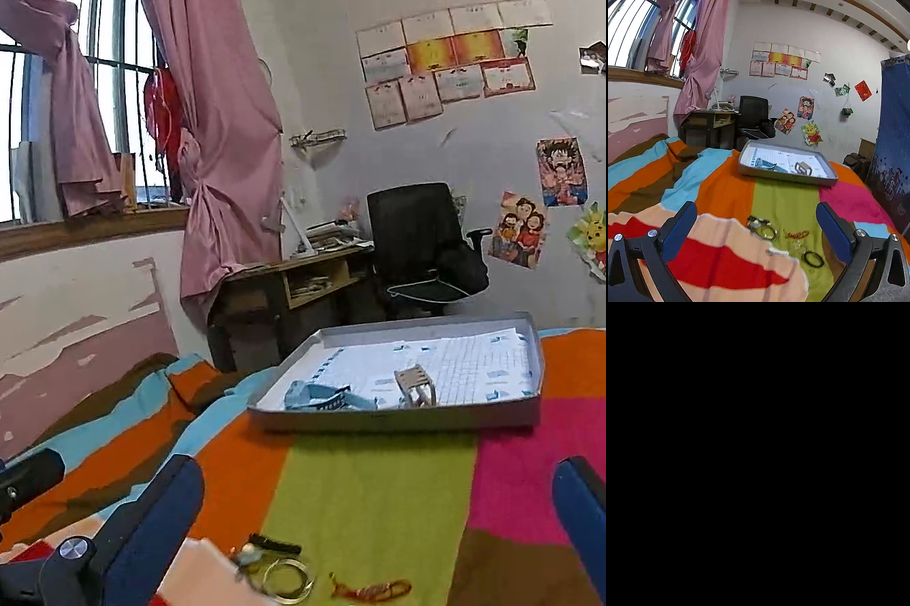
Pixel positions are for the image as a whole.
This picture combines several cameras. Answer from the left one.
Of point (113, 225) and the black office chair located at (426, 248), is the latter farther from the camera? (Y/N) Answer: Y
Of the short black clip located at (273, 543) and the light blue watch located at (327, 397), is the latter farther from the camera? (Y/N) Answer: Y
Of point (502, 173) and point (380, 170), is the latter farther from the camera? (Y/N) Answer: Y
Of point (110, 134) and point (449, 262), is the latter farther from the camera? (Y/N) Answer: Y
Of point (533, 331) and the wooden desk located at (296, 282), is the latter farther from the camera? (Y/N) Answer: Y
I need to know: is point (443, 110) over 3 metres from the camera? (Y/N) Answer: N
